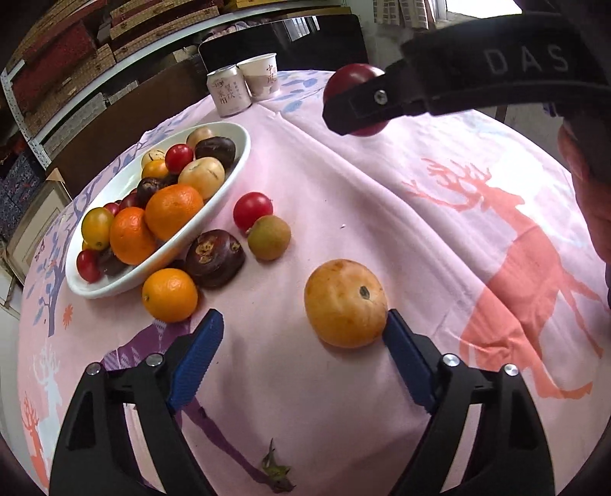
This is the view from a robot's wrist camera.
the spot at [301, 55] depth estimate	35in
range to the spot at [290, 406]	4in
direct distance the spot at [301, 55]–the spot at [398, 208]	48in
Euclidean distance the spot at [118, 350] to the spot at [219, 386]	4in
depth reading for the spot at [417, 367]	3in
viewer distance to the spot at [463, 253]	5in
viewer distance to the spot at [398, 208]	6in
